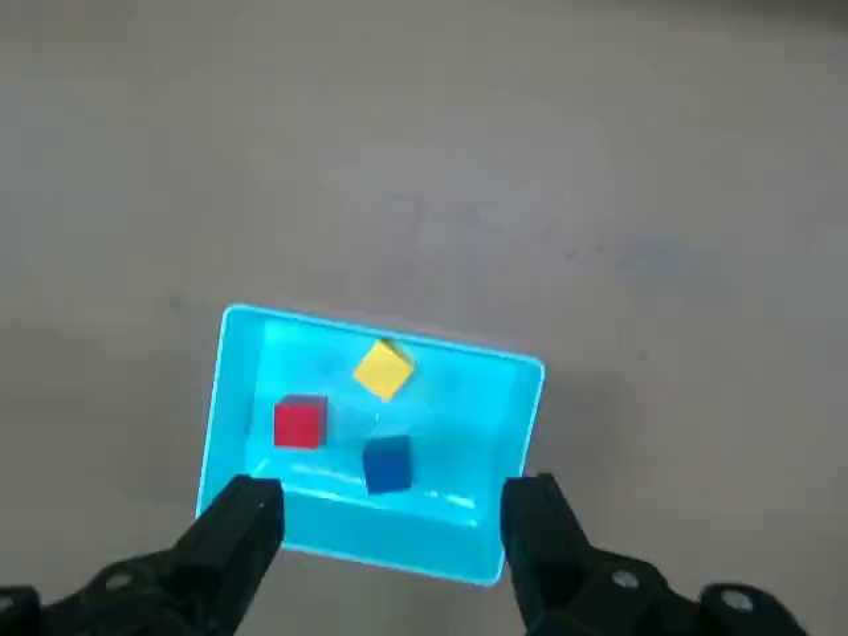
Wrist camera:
Question: Set the gripper width for the yellow block at (384, 370): how wide is it?
Answer: Around 4.8 cm, I'd say.

Question: Can you estimate how wide the blue block at (387, 456) actually is?
Answer: roughly 5.1 cm

Question: The yellow block at (384, 370) and the red block at (301, 414): distance?
Answer: 10.5 cm

